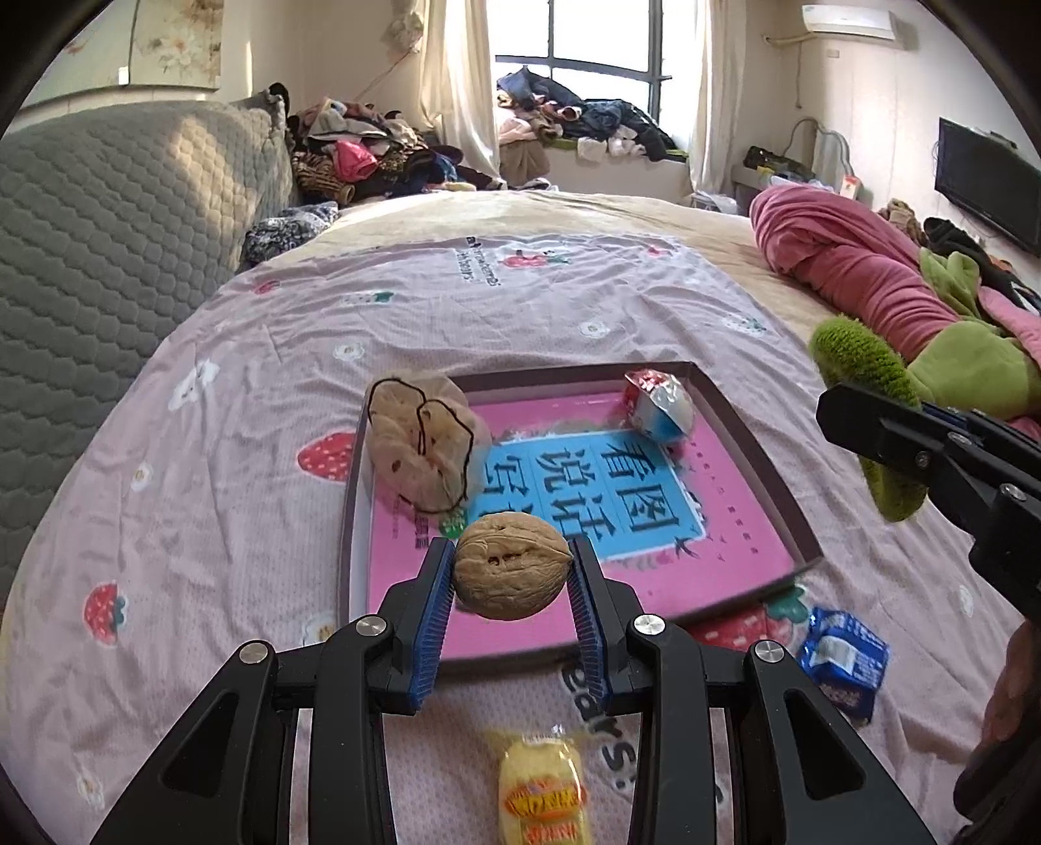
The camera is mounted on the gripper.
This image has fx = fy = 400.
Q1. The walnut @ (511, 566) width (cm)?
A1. Approx. 3.2 cm

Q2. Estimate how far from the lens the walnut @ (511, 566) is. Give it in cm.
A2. Approx. 10.2 cm

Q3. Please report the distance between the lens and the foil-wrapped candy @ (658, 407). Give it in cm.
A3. Approx. 28.8 cm

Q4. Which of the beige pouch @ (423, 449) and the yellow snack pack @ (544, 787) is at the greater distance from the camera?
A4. The beige pouch

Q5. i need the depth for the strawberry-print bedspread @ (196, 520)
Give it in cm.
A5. Approx. 24.7 cm

